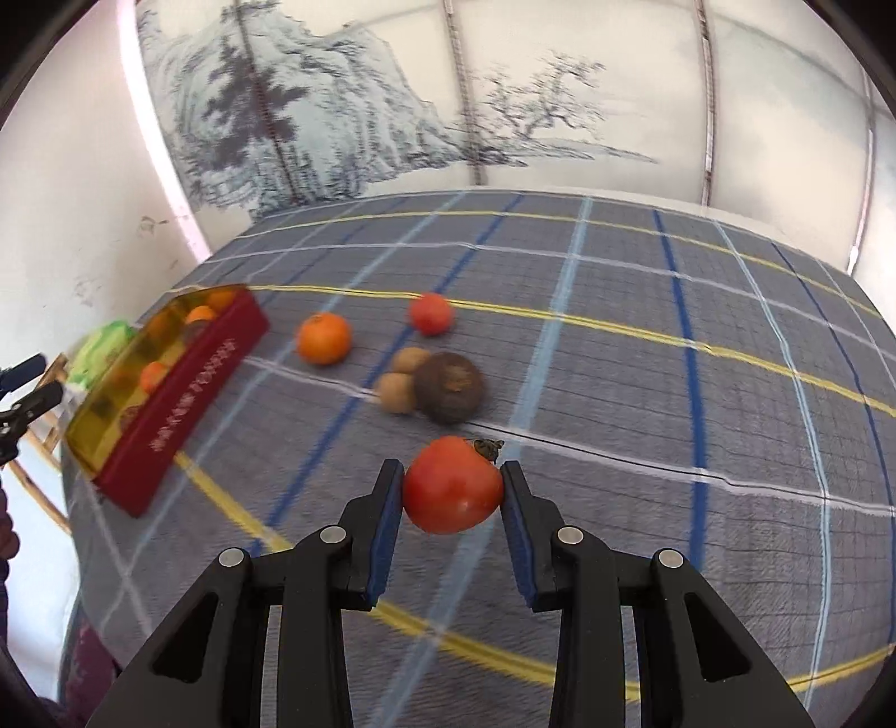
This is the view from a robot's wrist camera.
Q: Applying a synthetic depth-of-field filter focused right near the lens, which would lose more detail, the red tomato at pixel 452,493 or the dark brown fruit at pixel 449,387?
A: The dark brown fruit
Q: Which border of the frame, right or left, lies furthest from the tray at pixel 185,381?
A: Right
